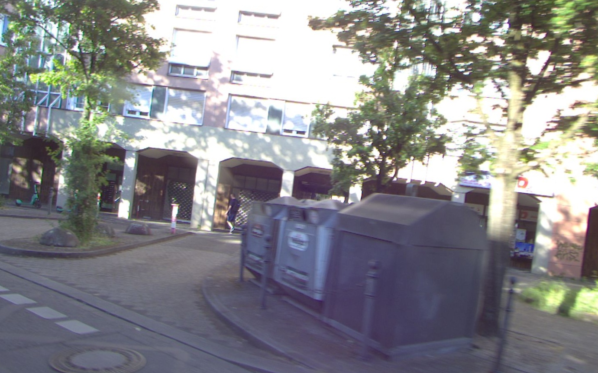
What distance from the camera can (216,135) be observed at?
20.2 m

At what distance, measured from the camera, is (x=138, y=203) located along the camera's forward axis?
22.9 metres

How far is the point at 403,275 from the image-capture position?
452 cm

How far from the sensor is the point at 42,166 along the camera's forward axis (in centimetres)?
2356

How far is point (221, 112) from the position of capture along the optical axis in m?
20.3

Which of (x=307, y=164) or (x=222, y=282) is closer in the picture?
(x=222, y=282)

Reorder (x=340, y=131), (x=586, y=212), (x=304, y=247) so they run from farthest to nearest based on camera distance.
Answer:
(x=586, y=212)
(x=340, y=131)
(x=304, y=247)

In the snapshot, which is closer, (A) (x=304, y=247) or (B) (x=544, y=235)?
(A) (x=304, y=247)

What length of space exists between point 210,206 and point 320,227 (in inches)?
583

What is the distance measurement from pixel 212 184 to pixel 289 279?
14.9m

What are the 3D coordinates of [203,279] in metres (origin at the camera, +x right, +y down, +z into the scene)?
(-1.92, 1.80, 8.50)

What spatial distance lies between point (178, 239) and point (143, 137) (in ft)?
24.3

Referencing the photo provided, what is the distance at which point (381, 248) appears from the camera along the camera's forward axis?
4.79 m

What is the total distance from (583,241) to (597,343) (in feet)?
45.2

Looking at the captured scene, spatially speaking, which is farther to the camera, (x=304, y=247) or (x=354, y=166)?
(x=354, y=166)

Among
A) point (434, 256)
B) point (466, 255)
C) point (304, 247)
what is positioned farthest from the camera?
point (304, 247)

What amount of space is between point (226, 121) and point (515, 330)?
630 inches

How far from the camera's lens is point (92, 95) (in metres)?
10.5

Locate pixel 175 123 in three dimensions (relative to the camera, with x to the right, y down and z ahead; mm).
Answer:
(-5825, -2831, 20417)

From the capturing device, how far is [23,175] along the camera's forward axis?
2359 centimetres

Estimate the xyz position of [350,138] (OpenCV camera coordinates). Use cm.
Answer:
(162, -146, 1356)

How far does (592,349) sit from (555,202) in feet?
46.1

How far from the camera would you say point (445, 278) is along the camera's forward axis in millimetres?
4950
